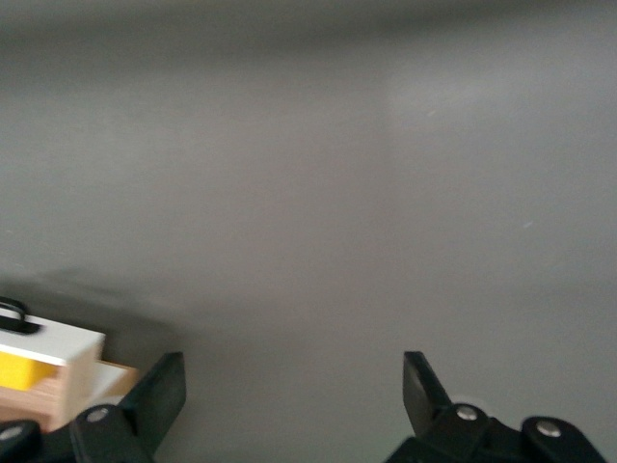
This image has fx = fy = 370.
Looking through the camera, pixel (251, 129) is about 22.7 inches away.
Looking through the camera, pixel (169, 114) is about 22.7 inches away.
Looking through the camera, pixel (447, 436) is about 3.7 inches away.
Looking through the camera, pixel (345, 347) is about 24.9 inches away.
Looking through the camera, pixel (264, 189) is about 23.3 inches away.
Looking through the camera, pixel (3, 213) is about 24.1 inches away.
